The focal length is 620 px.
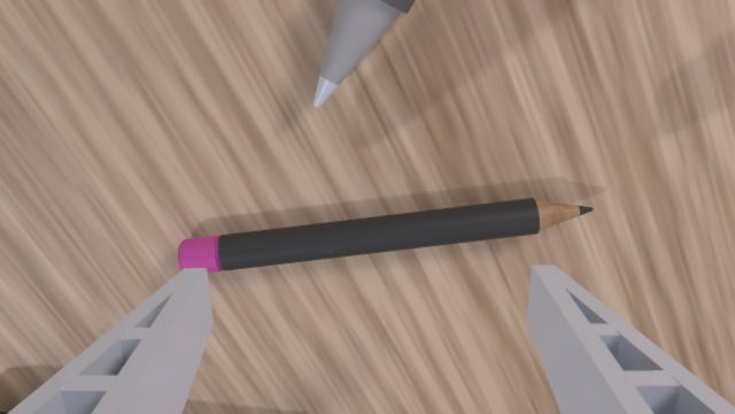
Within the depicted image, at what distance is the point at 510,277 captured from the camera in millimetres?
174

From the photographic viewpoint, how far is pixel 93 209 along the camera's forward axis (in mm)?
162

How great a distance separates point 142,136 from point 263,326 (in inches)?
2.46

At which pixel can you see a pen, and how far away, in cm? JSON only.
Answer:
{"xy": [374, 235], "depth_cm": 15.7}

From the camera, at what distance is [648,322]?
0.182m

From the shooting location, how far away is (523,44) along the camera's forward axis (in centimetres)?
14.8

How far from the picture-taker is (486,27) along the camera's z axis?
0.480 ft

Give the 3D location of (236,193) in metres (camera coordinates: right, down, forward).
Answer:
(-0.034, -0.003, 0.162)

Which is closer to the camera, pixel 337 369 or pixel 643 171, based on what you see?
pixel 643 171

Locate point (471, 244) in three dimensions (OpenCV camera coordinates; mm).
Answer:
(28, 10, 170)

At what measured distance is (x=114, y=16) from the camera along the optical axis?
0.143m

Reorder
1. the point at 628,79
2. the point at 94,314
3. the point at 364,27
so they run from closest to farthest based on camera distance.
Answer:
the point at 364,27
the point at 628,79
the point at 94,314

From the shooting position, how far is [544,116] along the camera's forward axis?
0.510ft

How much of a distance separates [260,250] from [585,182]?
86 mm

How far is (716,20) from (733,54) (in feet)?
0.033

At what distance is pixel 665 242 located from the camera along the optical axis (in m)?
0.171

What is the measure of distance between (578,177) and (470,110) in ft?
0.114

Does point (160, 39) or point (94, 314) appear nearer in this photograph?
point (160, 39)
